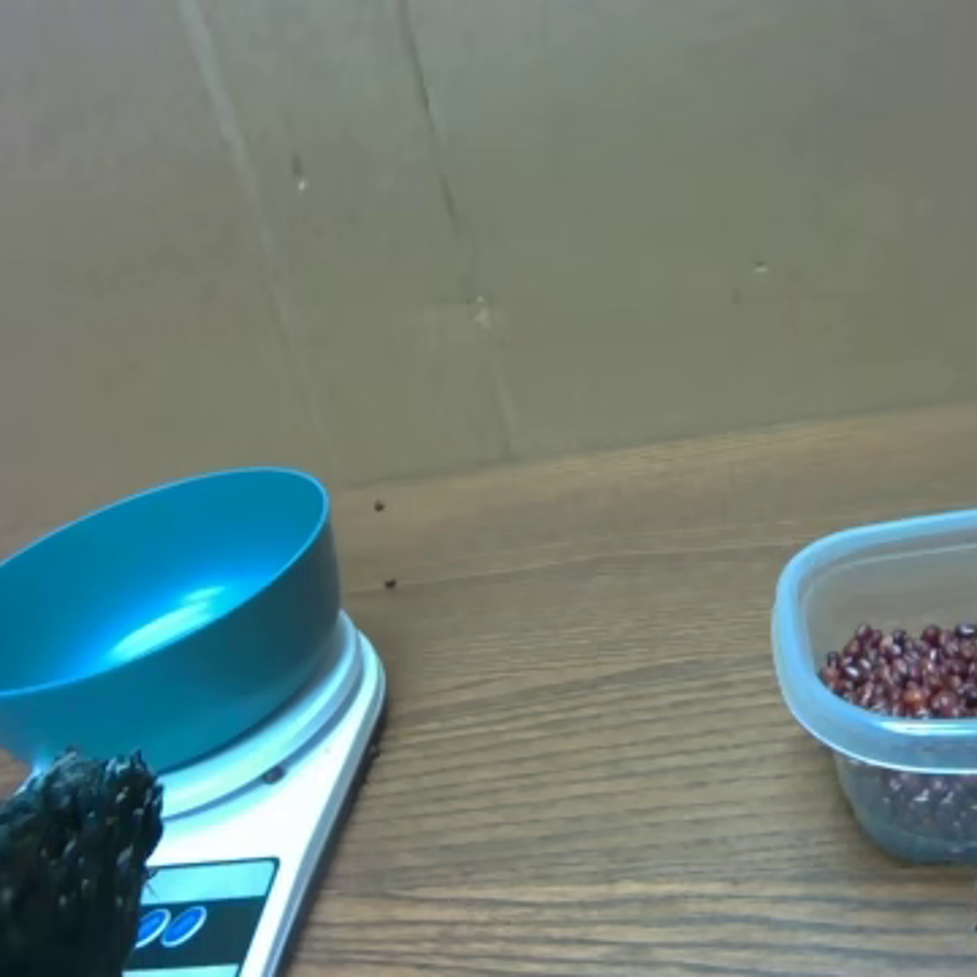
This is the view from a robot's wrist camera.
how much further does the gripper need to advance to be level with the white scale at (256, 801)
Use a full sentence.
Projected onto the approach axis, the distance from the fingertips to the white scale comes to 18.8 centimeters.
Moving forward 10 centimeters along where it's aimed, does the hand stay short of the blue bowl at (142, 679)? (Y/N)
Y
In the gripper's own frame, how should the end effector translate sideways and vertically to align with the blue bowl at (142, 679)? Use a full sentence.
Aligning the claw with the blue bowl at (142, 679) in the gripper's own frame takes 15.8 centimeters left and 11.8 centimeters down.
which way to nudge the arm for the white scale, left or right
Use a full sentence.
To bring the tool in line with the white scale, nudge it left.
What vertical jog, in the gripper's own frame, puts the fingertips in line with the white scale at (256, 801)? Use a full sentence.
For the arm to point straight at the white scale at (256, 801), its up/down shift in the gripper frame is 18.4 centimeters down.
